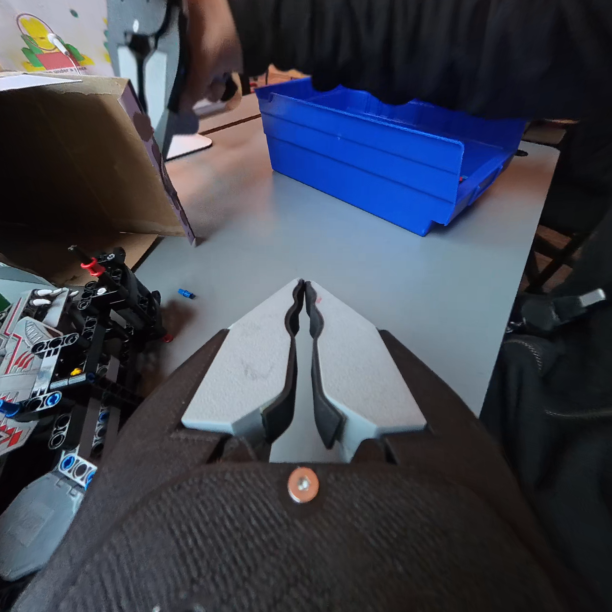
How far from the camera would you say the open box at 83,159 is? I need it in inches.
9.1 inches.

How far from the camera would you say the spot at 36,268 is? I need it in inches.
10.0 inches.

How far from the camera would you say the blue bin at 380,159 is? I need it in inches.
10.7 inches.

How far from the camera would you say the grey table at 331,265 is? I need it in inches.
10.6 inches.

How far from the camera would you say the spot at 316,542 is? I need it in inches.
1.7 inches.

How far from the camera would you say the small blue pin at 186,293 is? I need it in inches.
9.1 inches.

